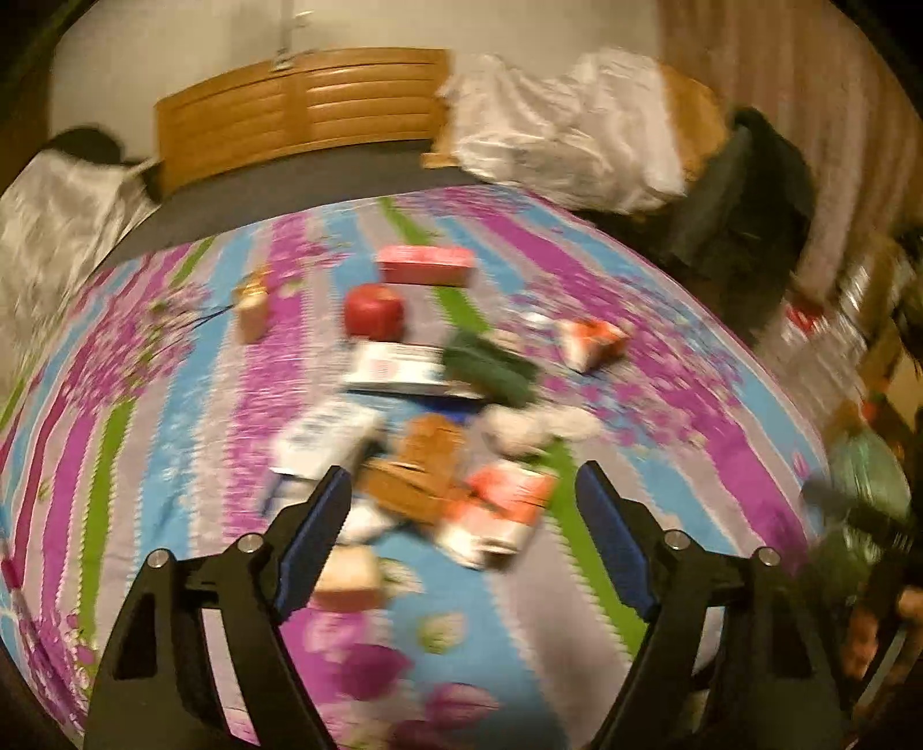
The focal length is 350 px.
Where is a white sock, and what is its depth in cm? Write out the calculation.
Position in the image: (530, 427)
Edges: (539, 403), (542, 448)
Span in pixels = √((542 − 539)² + (448 − 403)²) = 45 px
True span ≈ 3.8 cm
Distance from the camera = focal length × true span ÷ span in pixels = 350 × 3.8 ÷ 45 = 29.6 cm
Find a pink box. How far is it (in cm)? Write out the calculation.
Position in the image: (424, 266)
Edges: (377, 263), (475, 268)
Span in pixels = √((475 − 377)² + (268 − 263)²) = 98 px
True span ≈ 14.1 cm
Distance from the camera = focal length × true span ÷ span in pixels = 350 × 14.1 ÷ 98 = 50.4 cm
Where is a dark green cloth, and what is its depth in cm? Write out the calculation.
Position in the image: (490, 370)
Edges: (444, 346), (537, 396)
Span in pixels = √((537 − 444)² + (396 − 346)²) = 106 px
True span ≈ 8.8 cm
Distance from the camera = focal length × true span ÷ span in pixels = 350 × 8.8 ÷ 106 = 29.1 cm
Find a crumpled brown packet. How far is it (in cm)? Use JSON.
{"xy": [421, 468], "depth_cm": 22.8}
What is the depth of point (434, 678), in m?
0.159
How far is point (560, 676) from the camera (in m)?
0.161
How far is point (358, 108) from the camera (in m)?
1.246
